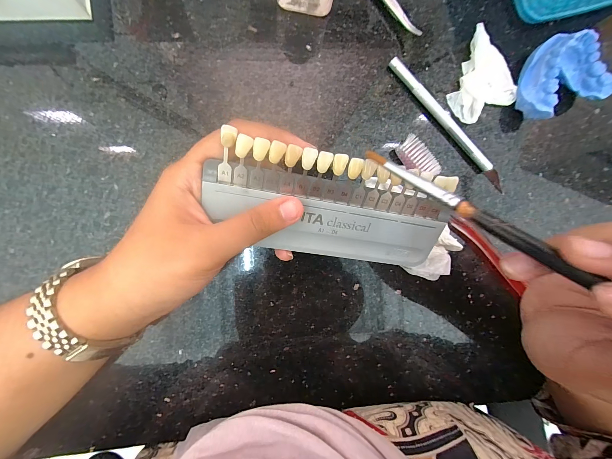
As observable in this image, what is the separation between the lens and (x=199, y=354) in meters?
0.199

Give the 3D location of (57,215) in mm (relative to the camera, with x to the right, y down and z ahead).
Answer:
(-175, -10, 187)

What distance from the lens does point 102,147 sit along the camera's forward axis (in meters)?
0.189

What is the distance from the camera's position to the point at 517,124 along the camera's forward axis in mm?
224

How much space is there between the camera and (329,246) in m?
0.175

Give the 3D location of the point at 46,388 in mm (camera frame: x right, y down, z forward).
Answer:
(-144, 88, 148)

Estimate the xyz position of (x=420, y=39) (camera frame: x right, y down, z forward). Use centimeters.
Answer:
(9.2, -15.1, 21.2)

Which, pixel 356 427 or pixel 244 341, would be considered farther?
pixel 244 341

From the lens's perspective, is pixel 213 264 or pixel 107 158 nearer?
pixel 213 264

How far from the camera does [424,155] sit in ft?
0.669

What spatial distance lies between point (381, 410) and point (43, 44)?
33.6 centimetres

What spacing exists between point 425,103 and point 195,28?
0.182 m

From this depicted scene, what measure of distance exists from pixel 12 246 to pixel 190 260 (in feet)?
0.505

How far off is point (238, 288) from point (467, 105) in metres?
0.233

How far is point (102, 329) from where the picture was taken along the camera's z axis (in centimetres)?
14.2

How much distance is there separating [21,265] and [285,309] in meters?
0.187

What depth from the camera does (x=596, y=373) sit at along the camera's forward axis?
4.13 inches

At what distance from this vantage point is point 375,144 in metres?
0.211

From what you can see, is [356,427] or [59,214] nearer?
[356,427]

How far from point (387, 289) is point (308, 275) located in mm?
66

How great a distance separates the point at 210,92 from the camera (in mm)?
198
